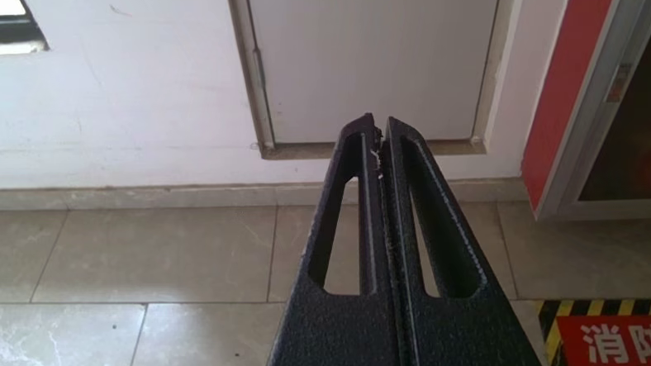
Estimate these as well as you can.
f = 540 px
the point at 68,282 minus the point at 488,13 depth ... 0.3 metres
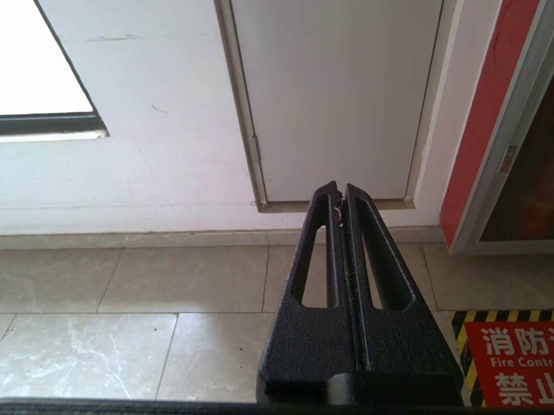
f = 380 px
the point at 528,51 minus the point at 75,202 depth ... -0.7 metres
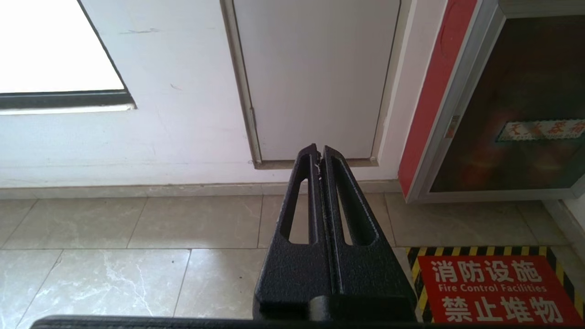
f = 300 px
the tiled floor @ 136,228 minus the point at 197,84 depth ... 0.3 metres
